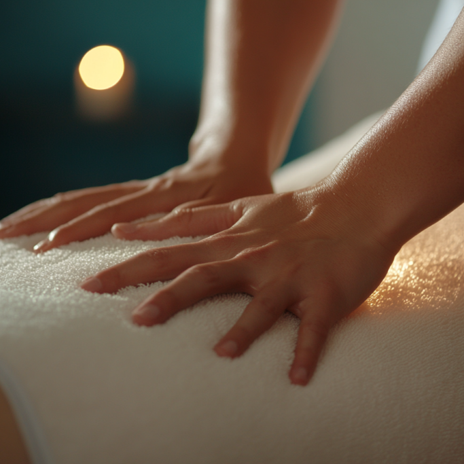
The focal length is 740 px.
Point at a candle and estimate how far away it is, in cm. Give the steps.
Pixel: (103, 83)
Opposite edges: (100, 119), (106, 45)
Span in the image = sqrt((106 - 100)^2 + (119 - 45)^2) = 74 px
Real span ≈ 10.0 cm
Depth = focal length * real span / span in the image = 740 * 10.0 / 74 = 100.0 cm
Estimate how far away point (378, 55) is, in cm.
90.5
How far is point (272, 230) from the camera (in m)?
0.321
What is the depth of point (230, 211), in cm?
34.3
